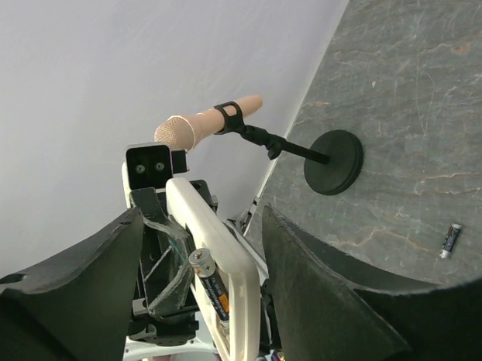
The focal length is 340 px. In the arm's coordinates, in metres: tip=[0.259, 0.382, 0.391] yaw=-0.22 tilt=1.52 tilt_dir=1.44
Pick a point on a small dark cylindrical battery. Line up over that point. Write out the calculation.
Small dark cylindrical battery: at (456, 228)
Going straight down, the gripper lands: right of the picture
Error right in the picture ≈ -0.036 m
Error up in the picture ≈ 0.093 m
Picture right, in the arm's axes = (cos(yaw), sin(yaw)) = (cos(-0.22), sin(-0.22)) = (0.976, -0.218)
Picture up, in the arm's axes = (-sin(yaw), cos(yaw)) = (0.218, 0.976)
Move = error right × picture right + error up × picture up = -0.036 × (0.976, -0.218) + 0.093 × (0.218, 0.976) = (-0.015, 0.099) m
New position = tip + move = (0.259, 0.382) + (-0.015, 0.099) = (0.244, 0.481) m
Length of the move = √((-0.015)² + 0.099²) = 0.100 m
Lined up before the move (within 0.02 m)? 0.100 ≥ 0.02, so no
